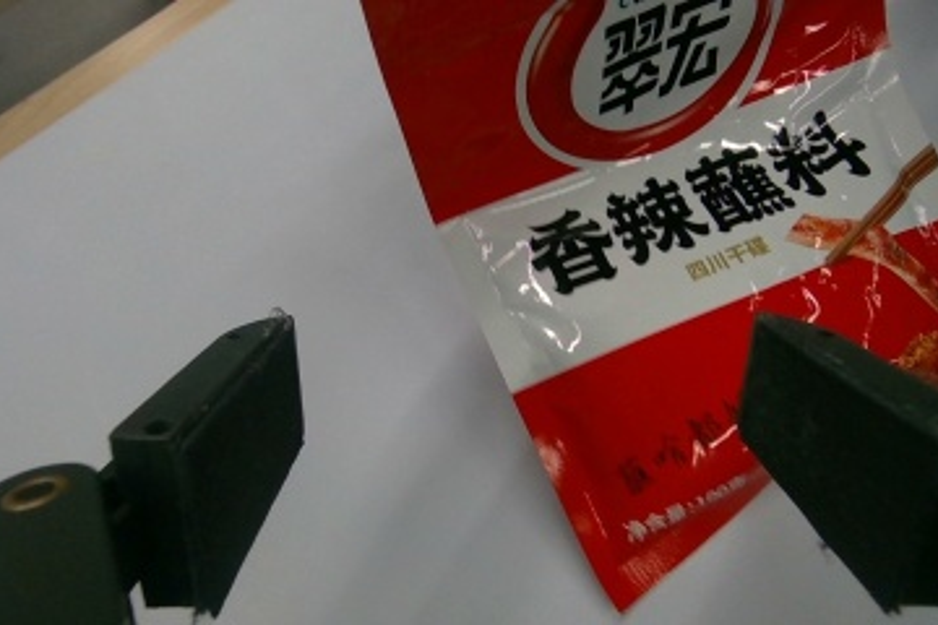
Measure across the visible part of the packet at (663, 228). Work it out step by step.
Real size ≈ 15.3 cm
Opposite edges: (477, 312), (912, 117)
Size in pixels = √((912 - 477)² + (312 - 117)²) = 477 px
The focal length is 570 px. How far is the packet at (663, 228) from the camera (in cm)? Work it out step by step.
Depth = focal length × real size / size in pixels = 570 × 15.3 / 477 = 18.3 cm
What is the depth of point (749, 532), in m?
0.166
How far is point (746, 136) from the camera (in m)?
0.182
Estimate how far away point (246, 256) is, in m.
0.253
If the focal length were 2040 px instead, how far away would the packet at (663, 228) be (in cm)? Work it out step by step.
Depth = focal length × real size / size in pixels = 2040 × 15.3 / 477 = 65.4 cm
